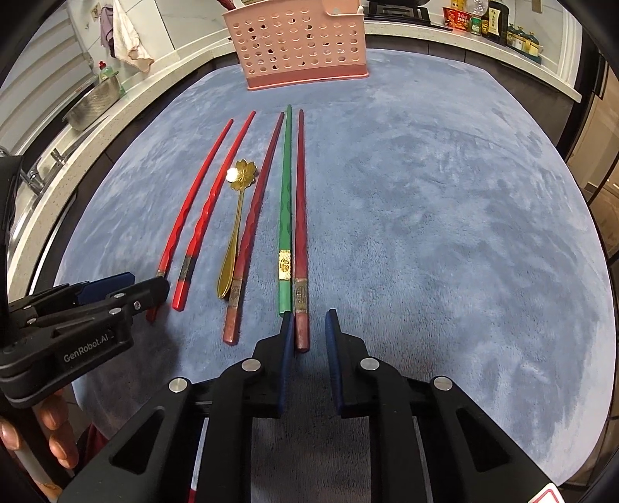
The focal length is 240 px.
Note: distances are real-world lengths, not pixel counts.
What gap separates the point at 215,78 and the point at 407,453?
0.62 meters

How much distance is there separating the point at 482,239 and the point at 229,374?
0.16 m

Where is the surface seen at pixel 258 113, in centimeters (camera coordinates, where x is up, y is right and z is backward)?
(17.8, -6.4, -24.7)

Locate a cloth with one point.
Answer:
(128,42)

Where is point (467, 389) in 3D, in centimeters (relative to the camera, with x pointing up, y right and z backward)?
(-6.7, 8.2, -9.2)

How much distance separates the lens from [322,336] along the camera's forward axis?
12.2 centimetres

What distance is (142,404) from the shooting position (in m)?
0.11

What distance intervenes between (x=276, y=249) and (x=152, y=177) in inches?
8.10

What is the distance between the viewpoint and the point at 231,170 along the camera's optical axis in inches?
7.16

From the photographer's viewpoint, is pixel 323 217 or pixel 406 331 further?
pixel 323 217

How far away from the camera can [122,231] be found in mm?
196

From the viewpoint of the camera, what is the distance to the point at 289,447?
0.310 feet

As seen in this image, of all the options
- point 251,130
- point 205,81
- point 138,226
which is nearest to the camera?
point 138,226

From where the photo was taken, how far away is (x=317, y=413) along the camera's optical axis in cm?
10.2

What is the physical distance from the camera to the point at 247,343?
4.95 inches

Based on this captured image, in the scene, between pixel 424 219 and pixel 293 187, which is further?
pixel 293 187

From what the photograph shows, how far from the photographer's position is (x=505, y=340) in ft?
0.32

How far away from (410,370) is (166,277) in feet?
0.57
